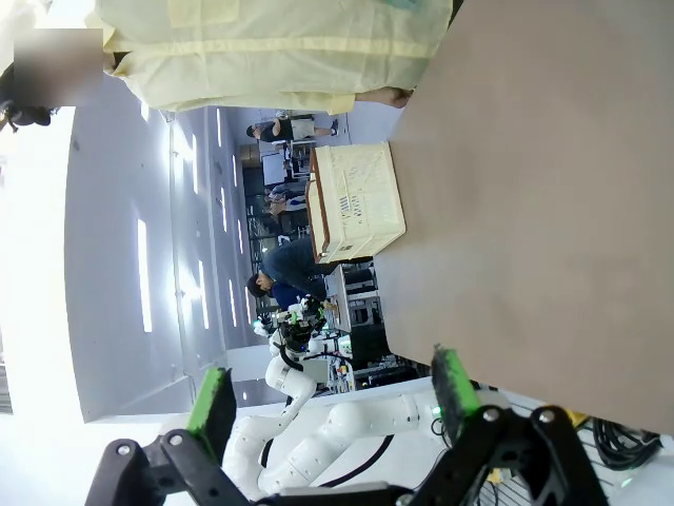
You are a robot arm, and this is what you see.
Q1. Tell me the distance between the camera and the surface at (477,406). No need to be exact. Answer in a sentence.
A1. From where the picture was taken, the surface at (477,406) is about 0.1m away.

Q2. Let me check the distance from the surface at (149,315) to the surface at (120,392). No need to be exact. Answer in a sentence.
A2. The surface at (149,315) and the surface at (120,392) are 0.9m apart.

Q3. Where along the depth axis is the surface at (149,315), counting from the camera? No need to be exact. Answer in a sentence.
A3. The distance from the camera to the surface at (149,315) is 3.1m.

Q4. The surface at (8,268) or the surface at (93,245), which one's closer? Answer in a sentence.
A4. Of the surface at (93,245) and the surface at (8,268), the camera is closer to the surface at (8,268).

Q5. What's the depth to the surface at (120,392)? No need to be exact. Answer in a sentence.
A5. The surface at (120,392) lies at roughly 2.3m from the camera.

